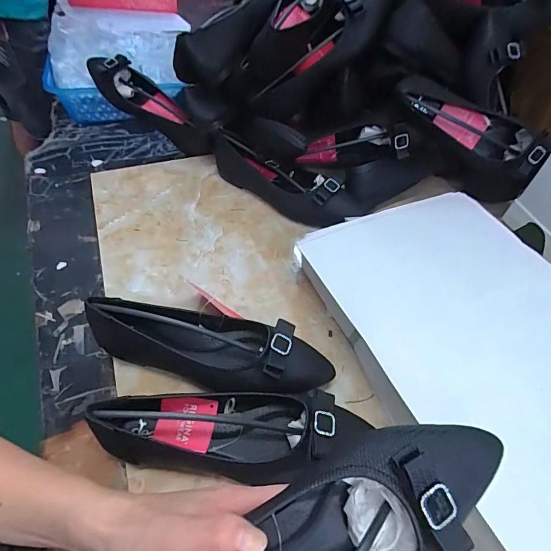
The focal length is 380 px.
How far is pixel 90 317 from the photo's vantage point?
39.6 cm

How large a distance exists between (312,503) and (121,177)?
0.567m

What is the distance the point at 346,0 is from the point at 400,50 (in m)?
0.106

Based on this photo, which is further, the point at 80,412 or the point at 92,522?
the point at 80,412

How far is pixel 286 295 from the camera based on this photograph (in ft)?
1.656

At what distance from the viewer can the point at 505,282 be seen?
447 mm

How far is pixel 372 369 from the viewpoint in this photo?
418 mm

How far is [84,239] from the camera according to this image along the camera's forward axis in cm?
55.5

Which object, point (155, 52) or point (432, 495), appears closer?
point (432, 495)

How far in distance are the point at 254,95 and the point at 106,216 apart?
29.9 centimetres

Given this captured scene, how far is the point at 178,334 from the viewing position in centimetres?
42.8

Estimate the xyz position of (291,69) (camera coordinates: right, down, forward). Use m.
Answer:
(0.025, -0.318, 0.593)

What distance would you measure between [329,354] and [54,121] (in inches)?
28.32

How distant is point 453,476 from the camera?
225 mm

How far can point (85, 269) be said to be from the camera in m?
0.527

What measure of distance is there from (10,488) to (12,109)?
3.258 feet

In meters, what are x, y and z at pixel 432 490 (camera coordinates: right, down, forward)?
(0.089, 0.122, 0.218)

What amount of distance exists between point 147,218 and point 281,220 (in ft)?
0.663

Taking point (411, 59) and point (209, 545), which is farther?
point (411, 59)

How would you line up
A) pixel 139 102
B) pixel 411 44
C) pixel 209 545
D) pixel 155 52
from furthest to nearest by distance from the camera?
1. pixel 155 52
2. pixel 139 102
3. pixel 411 44
4. pixel 209 545

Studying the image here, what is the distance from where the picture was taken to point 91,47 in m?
0.713

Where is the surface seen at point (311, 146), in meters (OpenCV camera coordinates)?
(0.059, -0.212, 0.631)

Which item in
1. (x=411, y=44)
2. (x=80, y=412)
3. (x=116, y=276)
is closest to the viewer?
(x=80, y=412)
